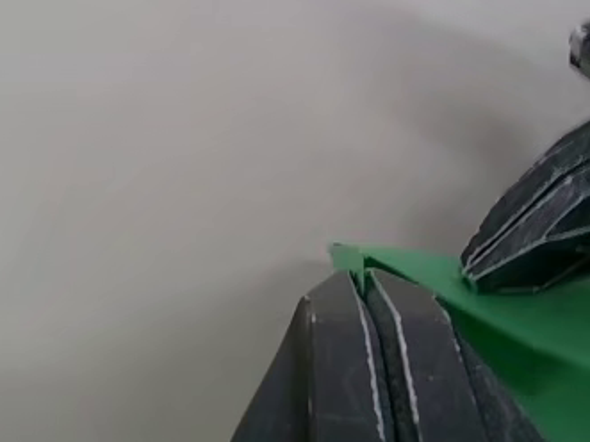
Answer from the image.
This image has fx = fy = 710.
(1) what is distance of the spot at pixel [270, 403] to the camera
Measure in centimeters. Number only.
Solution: 6.7
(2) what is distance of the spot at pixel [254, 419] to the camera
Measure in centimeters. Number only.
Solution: 6.6
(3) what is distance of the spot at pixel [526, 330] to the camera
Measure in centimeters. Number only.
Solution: 14.3
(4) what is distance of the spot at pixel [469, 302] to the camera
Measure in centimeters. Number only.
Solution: 14.2
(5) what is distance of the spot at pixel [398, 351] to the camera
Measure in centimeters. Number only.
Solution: 7.1
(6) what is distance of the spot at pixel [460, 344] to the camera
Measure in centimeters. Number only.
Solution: 7.3
